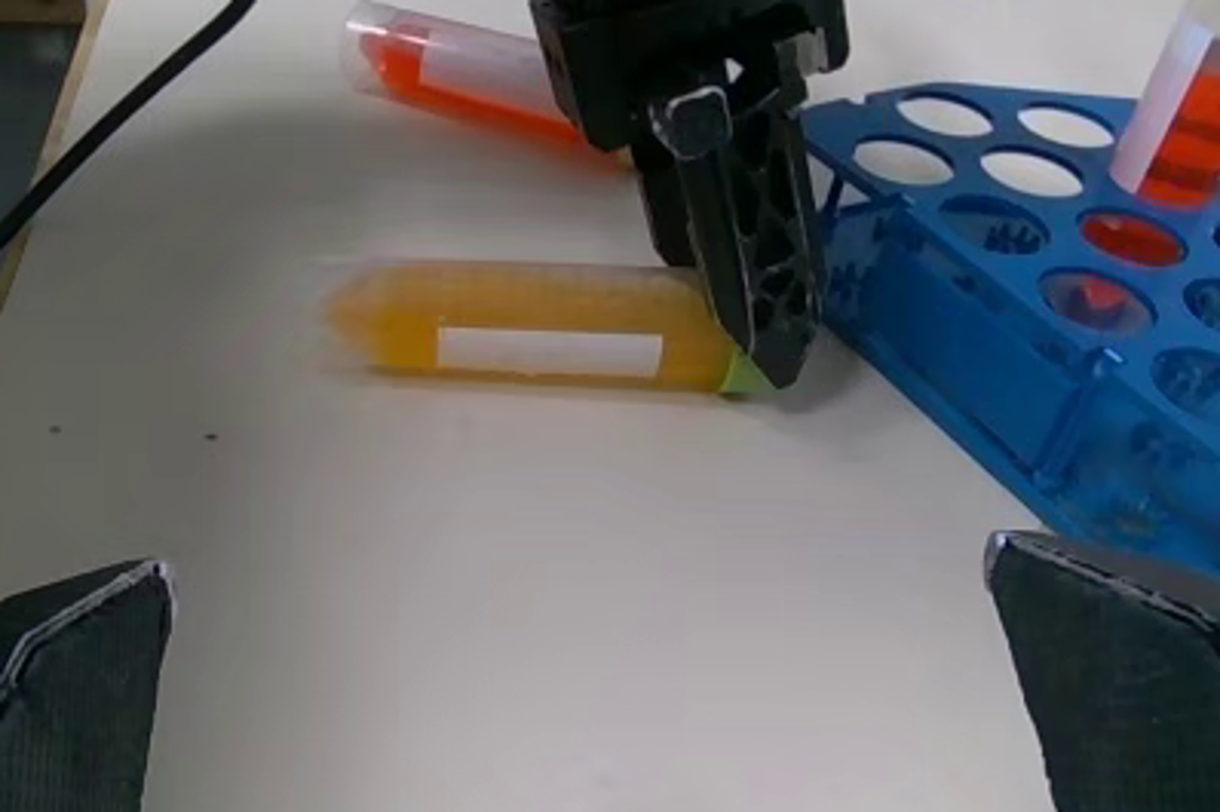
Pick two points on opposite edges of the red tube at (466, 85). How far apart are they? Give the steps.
Actual size: about 2.9 cm
Edge pixels: (457, 118), (482, 30)
Size in pixels = sqrt((482 - 457)^2 + (118 - 30)^2) = 91 px
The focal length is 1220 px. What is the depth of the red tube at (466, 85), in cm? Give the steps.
Distance from the camera = focal length * actual size / size in pixels = 1220 * 2.9 / 91 = 38.9 cm
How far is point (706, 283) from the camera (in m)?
0.288
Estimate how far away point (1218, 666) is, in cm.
7.2
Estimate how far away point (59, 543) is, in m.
0.269
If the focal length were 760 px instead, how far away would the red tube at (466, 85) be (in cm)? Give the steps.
Distance from the camera = focal length * actual size / size in pixels = 760 * 2.9 / 91 = 24.2 cm
